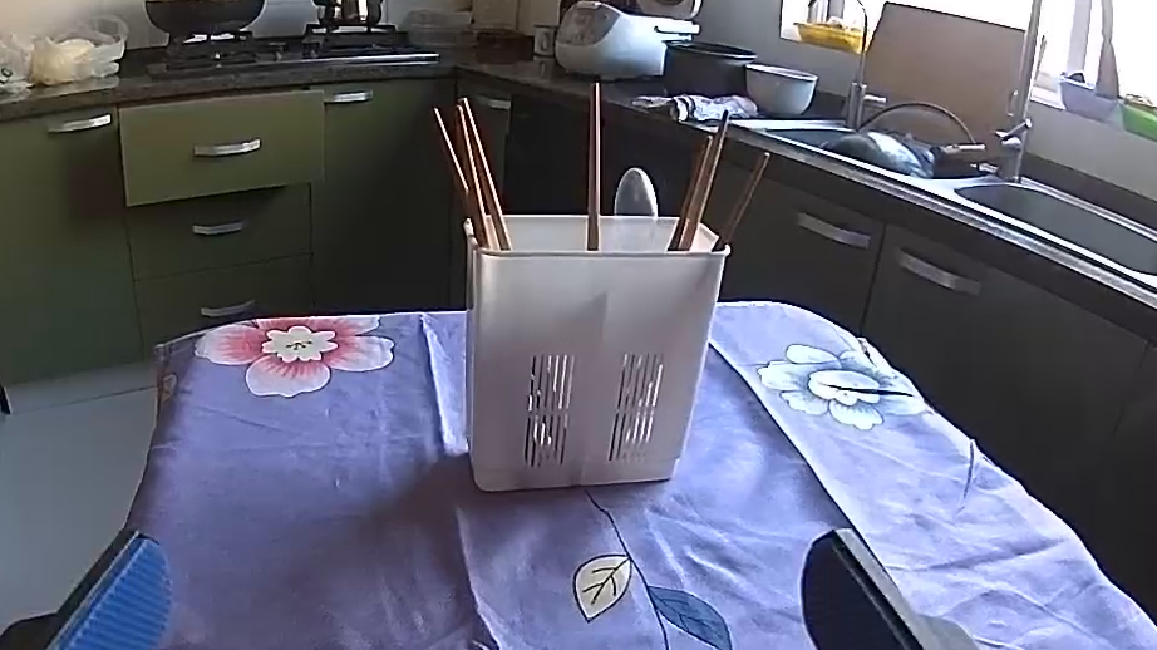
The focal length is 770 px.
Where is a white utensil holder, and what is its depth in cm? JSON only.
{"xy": [592, 359], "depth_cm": 43.3}
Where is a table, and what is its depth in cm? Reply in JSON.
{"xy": [367, 635], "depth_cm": 35.7}
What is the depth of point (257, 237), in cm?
187.5
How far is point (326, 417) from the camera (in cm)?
54.2
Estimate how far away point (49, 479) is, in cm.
153.8
